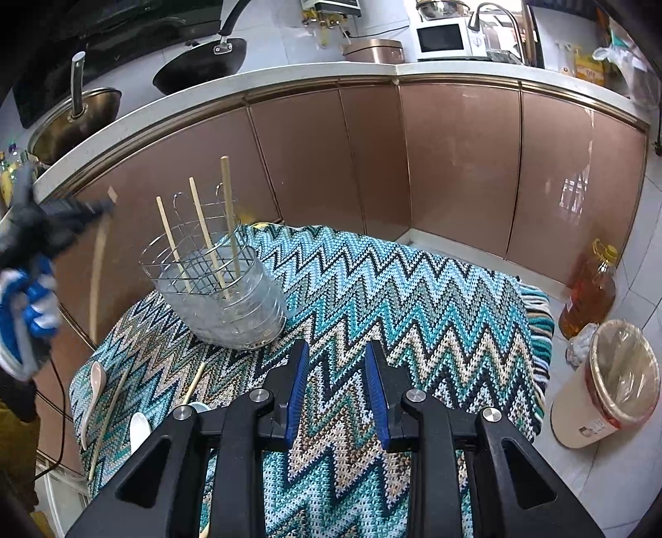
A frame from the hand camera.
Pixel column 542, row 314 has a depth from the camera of 221 mm.
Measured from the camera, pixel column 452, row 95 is 604 mm away.
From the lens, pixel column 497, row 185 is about 696 mm away.
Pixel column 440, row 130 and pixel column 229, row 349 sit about 899 mm from each other.
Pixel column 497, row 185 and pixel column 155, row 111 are 963 mm apart.
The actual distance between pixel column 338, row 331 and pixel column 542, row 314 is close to 240 mm.
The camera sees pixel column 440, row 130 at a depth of 726 mm.
